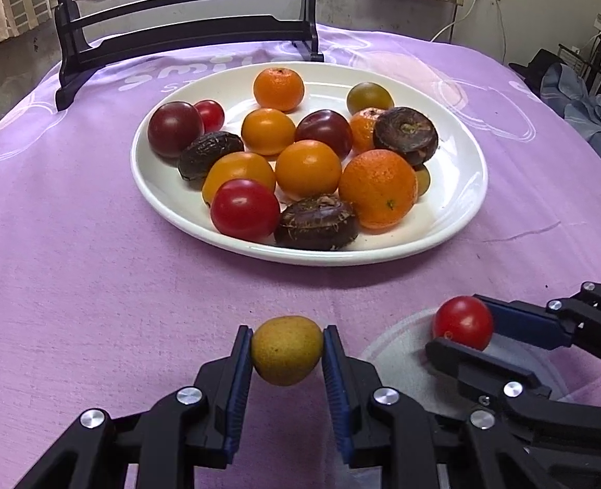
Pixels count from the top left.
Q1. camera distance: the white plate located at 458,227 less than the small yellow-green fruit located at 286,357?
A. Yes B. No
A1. B.

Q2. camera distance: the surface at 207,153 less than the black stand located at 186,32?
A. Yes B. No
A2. A.

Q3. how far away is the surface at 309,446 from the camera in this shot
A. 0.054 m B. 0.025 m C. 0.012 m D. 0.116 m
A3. D.

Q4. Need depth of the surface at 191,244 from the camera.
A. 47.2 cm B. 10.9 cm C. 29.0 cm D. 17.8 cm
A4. D.

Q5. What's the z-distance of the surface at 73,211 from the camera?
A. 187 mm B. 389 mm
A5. A.

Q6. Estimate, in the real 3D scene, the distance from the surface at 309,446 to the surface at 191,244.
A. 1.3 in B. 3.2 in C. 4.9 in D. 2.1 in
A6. C.

